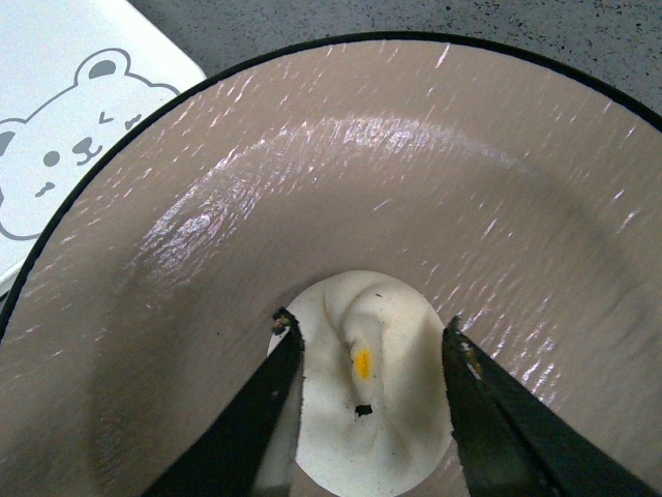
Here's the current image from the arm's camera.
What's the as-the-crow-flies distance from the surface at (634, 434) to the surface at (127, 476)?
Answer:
5.3in
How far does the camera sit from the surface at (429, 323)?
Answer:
4.3in
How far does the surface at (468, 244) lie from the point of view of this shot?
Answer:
5.2in
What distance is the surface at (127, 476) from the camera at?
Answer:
4.7in
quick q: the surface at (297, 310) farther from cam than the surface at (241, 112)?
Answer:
no
